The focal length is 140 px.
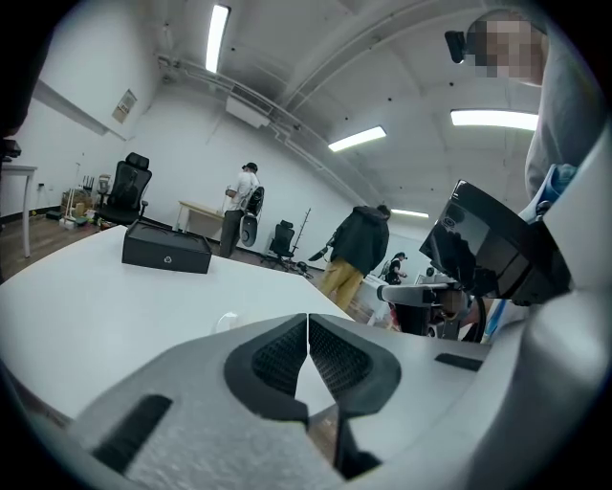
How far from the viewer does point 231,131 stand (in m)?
2.518

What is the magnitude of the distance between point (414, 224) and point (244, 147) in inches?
220.53

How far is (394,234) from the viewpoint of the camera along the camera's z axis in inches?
187.59

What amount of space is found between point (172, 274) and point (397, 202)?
6338 millimetres

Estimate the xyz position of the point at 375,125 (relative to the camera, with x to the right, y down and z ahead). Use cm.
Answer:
(142.6, -245.2, 233.1)

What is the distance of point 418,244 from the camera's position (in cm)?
399.6

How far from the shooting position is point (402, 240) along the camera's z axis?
14.613ft

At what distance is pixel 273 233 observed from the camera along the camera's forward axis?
371.4 cm

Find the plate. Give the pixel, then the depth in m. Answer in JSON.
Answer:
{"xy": [227, 322], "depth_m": 0.244}

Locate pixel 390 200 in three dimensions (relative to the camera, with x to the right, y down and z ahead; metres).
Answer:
(3.279, -1.698, 5.048)

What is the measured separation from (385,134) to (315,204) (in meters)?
2.684

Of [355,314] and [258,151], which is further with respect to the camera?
[258,151]

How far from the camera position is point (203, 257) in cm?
35.8

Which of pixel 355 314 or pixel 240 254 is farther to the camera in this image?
pixel 240 254

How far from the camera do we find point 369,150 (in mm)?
3174

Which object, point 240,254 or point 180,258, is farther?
point 240,254

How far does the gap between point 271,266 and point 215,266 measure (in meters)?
2.859

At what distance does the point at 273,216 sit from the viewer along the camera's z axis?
3.605 metres
